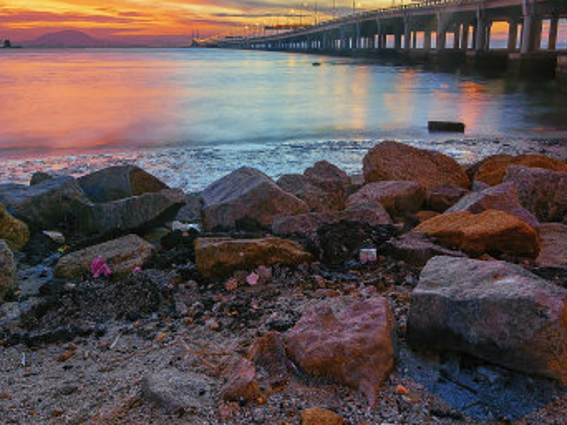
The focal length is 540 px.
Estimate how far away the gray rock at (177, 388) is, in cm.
268.6
